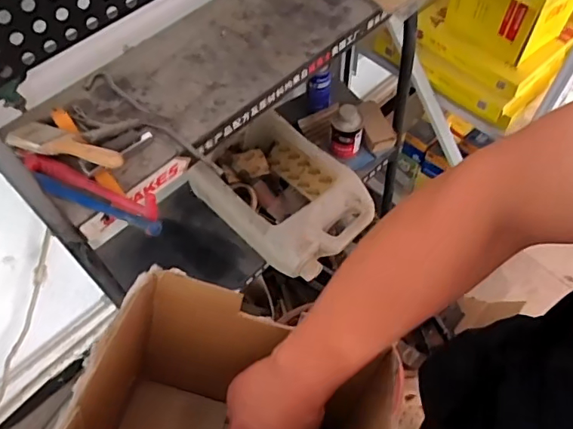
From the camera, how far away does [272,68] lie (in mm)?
760

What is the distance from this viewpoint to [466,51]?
102.9 cm

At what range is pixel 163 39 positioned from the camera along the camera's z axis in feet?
2.589

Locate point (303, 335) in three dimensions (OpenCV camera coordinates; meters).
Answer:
(0.015, 0.104, 0.445)

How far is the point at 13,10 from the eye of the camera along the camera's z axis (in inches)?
23.04

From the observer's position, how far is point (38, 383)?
1.248m

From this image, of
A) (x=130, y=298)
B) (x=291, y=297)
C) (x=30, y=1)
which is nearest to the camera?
(x=130, y=298)

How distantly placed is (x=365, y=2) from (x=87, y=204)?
0.525 meters

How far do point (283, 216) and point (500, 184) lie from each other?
0.659 m

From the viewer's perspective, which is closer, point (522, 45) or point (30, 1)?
point (30, 1)

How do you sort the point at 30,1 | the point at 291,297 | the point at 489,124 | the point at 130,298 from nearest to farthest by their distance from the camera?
the point at 130,298 → the point at 30,1 → the point at 489,124 → the point at 291,297

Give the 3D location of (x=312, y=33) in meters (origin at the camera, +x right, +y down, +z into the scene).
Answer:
(0.041, -0.278, 0.772)

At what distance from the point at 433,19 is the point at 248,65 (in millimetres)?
560

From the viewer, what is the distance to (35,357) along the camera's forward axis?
1172 millimetres

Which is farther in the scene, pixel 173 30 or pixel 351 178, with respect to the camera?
pixel 351 178

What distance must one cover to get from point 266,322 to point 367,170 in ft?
2.068

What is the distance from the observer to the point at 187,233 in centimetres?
103.3

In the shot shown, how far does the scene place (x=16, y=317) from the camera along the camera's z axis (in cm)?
107.6

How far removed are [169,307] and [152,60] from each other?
0.419 metres

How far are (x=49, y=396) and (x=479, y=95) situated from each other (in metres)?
1.269

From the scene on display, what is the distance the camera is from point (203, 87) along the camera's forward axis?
72.5 centimetres

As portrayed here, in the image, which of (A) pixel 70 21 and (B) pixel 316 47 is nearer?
(A) pixel 70 21

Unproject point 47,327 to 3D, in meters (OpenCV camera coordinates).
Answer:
(-0.553, 0.261, 1.184)
